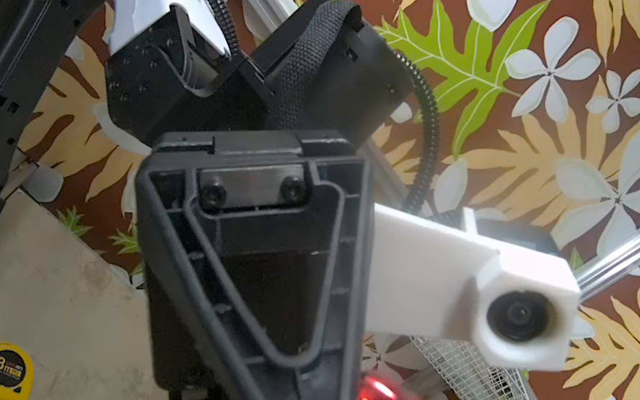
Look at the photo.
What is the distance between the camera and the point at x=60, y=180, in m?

Around 0.722 m

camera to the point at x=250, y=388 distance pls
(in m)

Around 0.085 m

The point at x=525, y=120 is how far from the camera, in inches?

Around 29.3 in

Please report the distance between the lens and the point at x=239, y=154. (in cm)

Around 14.3 cm

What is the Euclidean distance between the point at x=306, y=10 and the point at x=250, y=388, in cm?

Around 20.4 cm

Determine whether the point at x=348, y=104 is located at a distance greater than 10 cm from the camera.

Yep

